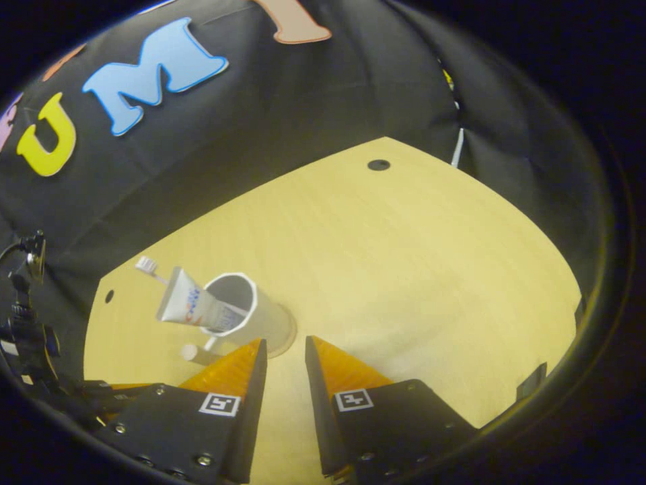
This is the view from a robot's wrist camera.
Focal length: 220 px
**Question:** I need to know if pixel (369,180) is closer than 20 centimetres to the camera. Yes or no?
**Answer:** no

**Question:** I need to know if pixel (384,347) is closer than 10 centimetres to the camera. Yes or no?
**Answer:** no

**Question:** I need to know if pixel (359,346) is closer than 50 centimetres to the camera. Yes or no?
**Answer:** yes

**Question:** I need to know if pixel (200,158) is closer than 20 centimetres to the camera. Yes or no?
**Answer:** no

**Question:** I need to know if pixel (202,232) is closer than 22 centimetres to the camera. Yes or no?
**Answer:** no

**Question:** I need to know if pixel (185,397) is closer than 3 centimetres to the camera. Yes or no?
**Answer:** no

